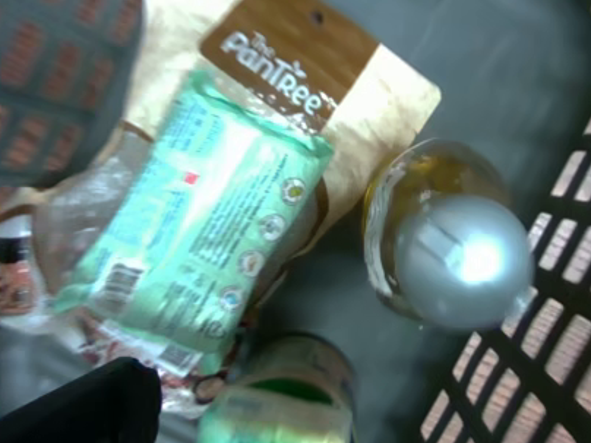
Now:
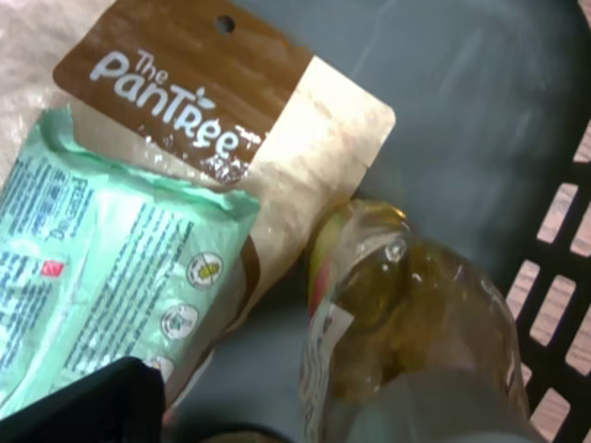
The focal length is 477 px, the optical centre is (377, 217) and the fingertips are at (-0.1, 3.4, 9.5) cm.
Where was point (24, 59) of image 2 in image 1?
[179, 34]
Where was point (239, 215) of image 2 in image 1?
[319, 154]
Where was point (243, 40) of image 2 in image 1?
[329, 29]
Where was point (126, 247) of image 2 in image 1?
[240, 168]
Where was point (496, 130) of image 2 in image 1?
[521, 111]
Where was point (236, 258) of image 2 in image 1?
[313, 188]
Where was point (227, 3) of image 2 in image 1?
[319, 3]
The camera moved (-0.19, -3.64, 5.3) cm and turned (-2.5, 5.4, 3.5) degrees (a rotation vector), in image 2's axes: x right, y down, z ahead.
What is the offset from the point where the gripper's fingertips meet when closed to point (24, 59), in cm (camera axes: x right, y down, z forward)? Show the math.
Same point in image 1: (179, 34)
Lens distortion: small
With the camera's turn undone = (179, 34) rotated by (2.5, -5.4, -3.5) degrees = (107, 15)
Parallax in x = 107 - 24 = 83 px
Pixels from centre = 107 - 377 = -270 px
Depth = (focal length * move right - pixels from centre * move ahead) / parallax = (477 * (-0.19) - (-270) * 5.3) / 83 = (-90.63 - (-1431)) / 83 = 1340.37 / 83 = 16.1 cm
Right of the camera: about -12.1 cm
Down from the camera: about -5.4 cm
From the fingertips = (right, down, depth) - fingertips = (-12.1, -5.4, 16.1) - (-0.1, 3.4, 9.5) = (-12.0, -8.8, 6.6) cm
Between the fingers? no
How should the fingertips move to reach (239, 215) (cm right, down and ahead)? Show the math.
Same point in image 1: (319, 154)
Lens distortion: small
With the camera's turn undone = (319, 154) rotated by (2.5, -5.4, -3.5) degrees = (268, 137)
Parallax in y = 137 - 215 = -78 px
Pixels from centre = 137 - 217 = -80 px
Depth = (focal length * move down - pixels from centre * move ahead) / parallax = (477 * (-3.64) - (-80) * 5.3) / (-78) = (-1736.28 - (-424)) / (-78) = -1312.28 / (-78) = 16.8 cm
Right of the camera = (x - centre x) * depth / focal length = (239 - 377) * 16.8 / 477 = -4.9 cm
Down from the camera = (y - centre y) * depth / focal length = (215 - 217) * 16.8 / 477 = -0.1 cm
From the fingertips = (right, down, depth) - fingertips = (-4.9, -0.1, 16.8) - (-0.1, 3.4, 9.5) = (-4.8, -3.5, 7.3) cm
Between the fingers? no
